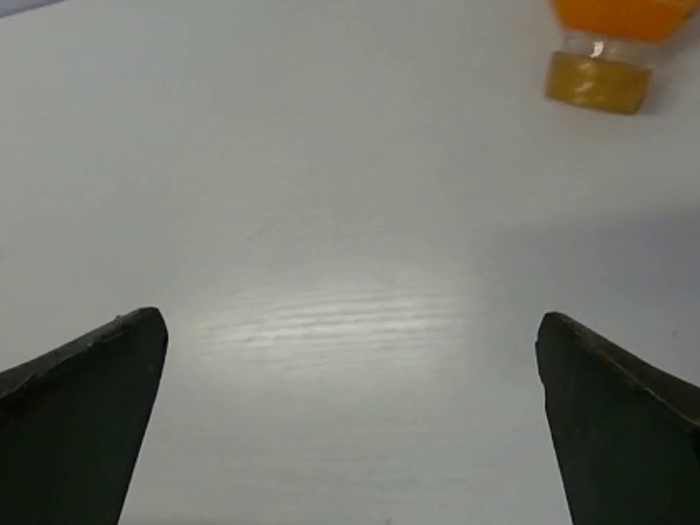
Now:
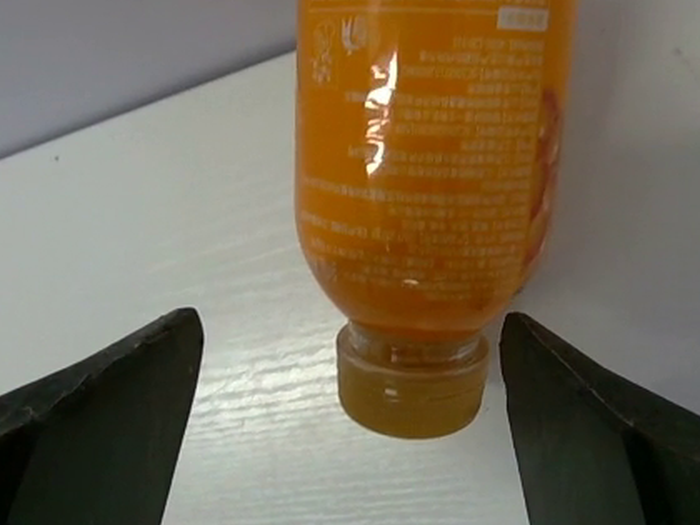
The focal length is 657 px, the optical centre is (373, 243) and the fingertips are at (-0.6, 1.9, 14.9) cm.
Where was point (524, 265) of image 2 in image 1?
out of view
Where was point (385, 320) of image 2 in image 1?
[602, 19]
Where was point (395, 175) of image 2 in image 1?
out of view
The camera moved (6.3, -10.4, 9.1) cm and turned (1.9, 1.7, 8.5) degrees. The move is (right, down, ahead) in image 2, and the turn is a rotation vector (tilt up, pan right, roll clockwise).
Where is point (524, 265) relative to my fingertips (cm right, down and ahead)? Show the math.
Match in image 1: out of view, so can't triangulate
Depth: about 14.7 cm
Right of the camera = (x - centre x) * depth / focal length = (524 - 373) * 14.7 / 657 = 3.4 cm
Down from the camera = (y - centre y) * depth / focal length = (265 - 243) * 14.7 / 657 = 0.5 cm
From the fingertips = (right, down, depth) - fingertips = (3.4, 0.5, 14.7) - (-0.6, 1.9, 14.9) = (4.0, -1.4, -0.2) cm
Is that point where the fingertips would close? maybe
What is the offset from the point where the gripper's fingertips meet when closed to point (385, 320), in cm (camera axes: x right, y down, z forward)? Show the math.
Match in image 1: (602, 19)
Lens distortion: small
Without the rotation = (602, 19) rotated by (-1.9, -1.7, -8.5) degrees = (545, 16)
Shift in y = 16 - 320 = -304 px
Pixels from centre = 16 - 243 = -227 px
Depth = (focal length * move down - pixels from centre * move ahead) / shift = (657 * (-10.4) - (-227) * 9.1) / (-304) = (-6832.8 - (-2065.7)) / (-304) = -4767.1 / (-304) = 15.7 cm
Right of the camera = (x - centre x) * depth / focal length = (385 - 373) * 15.7 / 657 = 0.3 cm
Down from the camera = (y - centre y) * depth / focal length = (320 - 243) * 15.7 / 657 = 1.8 cm
From the fingertips = (right, down, depth) - fingertips = (0.3, 1.8, 15.7) - (-0.6, 1.9, 14.9) = (0.9, -0.1, 0.8) cm
Is that point where the fingertips would close? maybe
